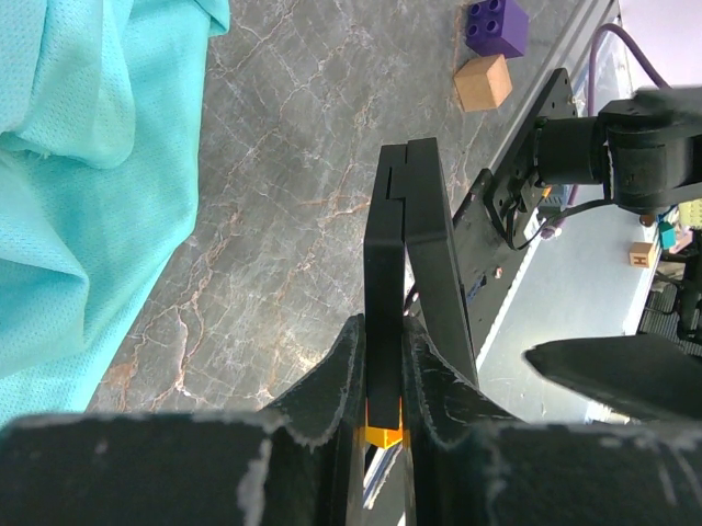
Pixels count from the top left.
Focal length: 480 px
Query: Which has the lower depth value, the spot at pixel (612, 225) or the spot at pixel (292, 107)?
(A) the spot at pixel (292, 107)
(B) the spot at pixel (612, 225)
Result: (A) the spot at pixel (292, 107)
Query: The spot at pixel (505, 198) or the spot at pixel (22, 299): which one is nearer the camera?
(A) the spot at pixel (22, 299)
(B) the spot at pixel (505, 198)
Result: (A) the spot at pixel (22, 299)
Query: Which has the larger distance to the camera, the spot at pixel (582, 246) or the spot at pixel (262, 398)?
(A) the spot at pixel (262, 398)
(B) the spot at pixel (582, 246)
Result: (B) the spot at pixel (582, 246)
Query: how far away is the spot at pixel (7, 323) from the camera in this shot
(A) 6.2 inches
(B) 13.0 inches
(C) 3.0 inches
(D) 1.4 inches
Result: (A) 6.2 inches
